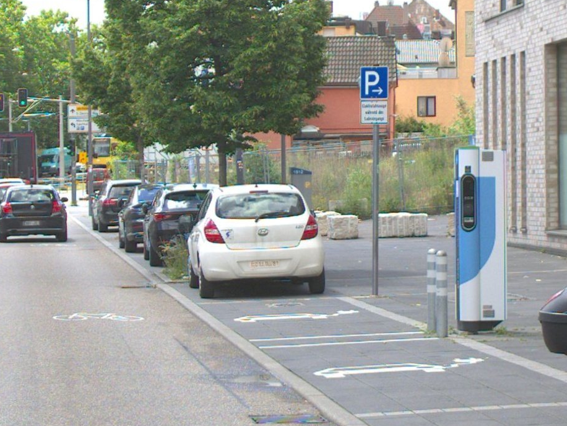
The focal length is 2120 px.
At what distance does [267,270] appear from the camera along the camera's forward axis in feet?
92.3

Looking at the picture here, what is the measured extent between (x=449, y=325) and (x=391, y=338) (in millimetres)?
825

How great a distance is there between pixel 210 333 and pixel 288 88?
34.7ft

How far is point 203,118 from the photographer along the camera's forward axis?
3302 cm

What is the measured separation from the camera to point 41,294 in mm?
29108

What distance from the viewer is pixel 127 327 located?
23318mm

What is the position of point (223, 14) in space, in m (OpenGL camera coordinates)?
(-0.96, 3.14, -33.81)

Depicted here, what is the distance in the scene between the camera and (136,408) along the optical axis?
1520cm

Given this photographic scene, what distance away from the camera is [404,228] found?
4671cm

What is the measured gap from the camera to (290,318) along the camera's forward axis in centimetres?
2427

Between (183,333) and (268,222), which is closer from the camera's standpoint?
(183,333)

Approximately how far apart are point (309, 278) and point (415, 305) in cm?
345

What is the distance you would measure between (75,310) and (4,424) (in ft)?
40.5

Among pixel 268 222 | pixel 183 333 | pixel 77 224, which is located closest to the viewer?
pixel 183 333

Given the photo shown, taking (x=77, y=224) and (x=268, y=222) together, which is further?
(x=77, y=224)

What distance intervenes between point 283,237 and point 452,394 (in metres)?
12.5

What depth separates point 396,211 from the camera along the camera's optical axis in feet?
183

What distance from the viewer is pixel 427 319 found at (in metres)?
23.3

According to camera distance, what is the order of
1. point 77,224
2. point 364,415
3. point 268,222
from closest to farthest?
point 364,415 → point 268,222 → point 77,224

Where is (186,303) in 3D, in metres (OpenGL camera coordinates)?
(-1.27, -1.18, -27.76)

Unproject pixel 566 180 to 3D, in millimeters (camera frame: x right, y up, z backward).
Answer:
(4938, 554, -37157)

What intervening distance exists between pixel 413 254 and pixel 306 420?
78.5 ft
